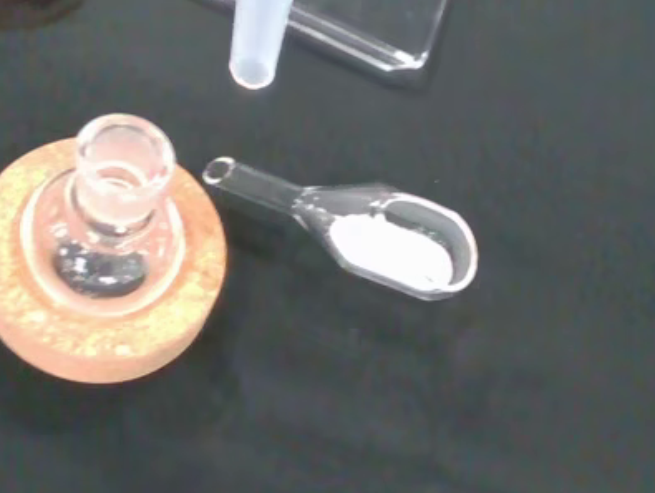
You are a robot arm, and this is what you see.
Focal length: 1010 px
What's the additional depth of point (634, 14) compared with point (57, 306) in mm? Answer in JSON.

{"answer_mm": 159}

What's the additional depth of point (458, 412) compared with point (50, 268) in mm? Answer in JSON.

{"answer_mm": 53}

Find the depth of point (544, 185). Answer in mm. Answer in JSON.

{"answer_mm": 429}

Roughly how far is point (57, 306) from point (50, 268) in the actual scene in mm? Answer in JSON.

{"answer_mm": 12}

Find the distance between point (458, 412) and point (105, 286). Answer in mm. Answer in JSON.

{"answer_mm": 140}

